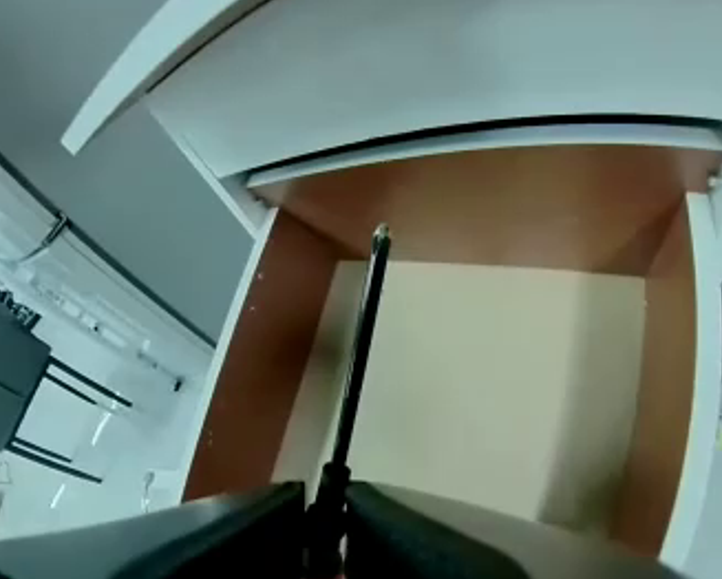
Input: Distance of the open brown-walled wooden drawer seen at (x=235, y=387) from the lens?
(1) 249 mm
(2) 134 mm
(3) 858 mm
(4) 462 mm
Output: (1)
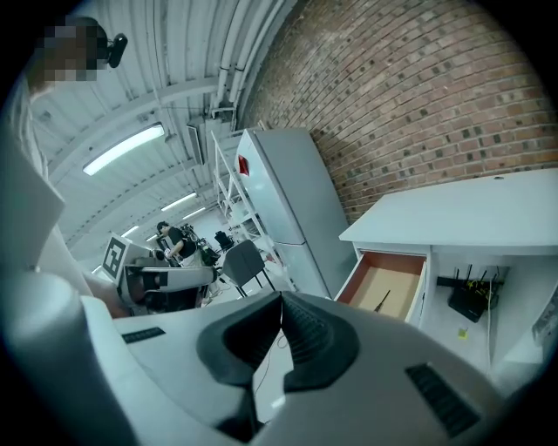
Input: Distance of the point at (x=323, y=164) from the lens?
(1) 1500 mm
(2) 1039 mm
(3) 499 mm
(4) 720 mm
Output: (2)
